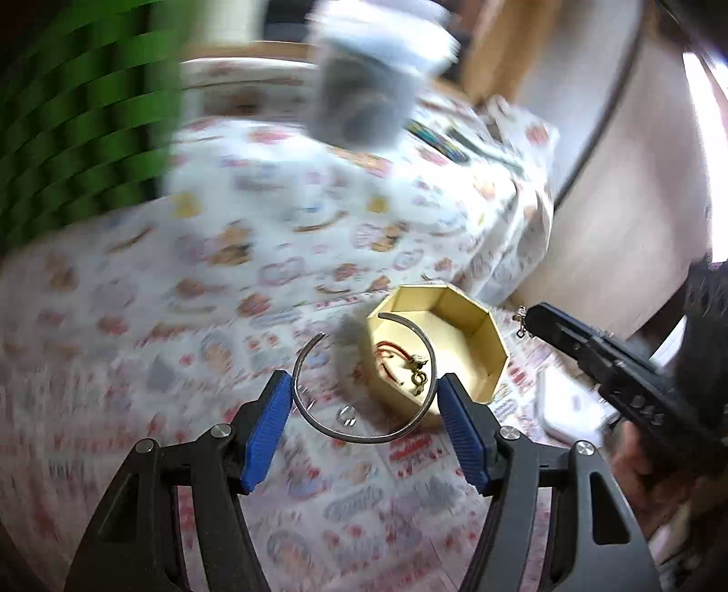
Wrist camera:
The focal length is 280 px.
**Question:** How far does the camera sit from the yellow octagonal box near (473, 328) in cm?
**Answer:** About 26.4 cm

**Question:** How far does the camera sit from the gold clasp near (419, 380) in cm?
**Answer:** About 23.3 cm

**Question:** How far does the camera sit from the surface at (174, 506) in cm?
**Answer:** About 5.3 cm

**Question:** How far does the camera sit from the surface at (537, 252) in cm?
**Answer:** About 33.7 cm

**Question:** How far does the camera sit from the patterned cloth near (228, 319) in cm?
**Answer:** About 22.1 cm

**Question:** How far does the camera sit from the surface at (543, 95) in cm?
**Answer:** About 25.1 cm

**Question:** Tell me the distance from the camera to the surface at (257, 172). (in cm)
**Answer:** About 13.6 cm

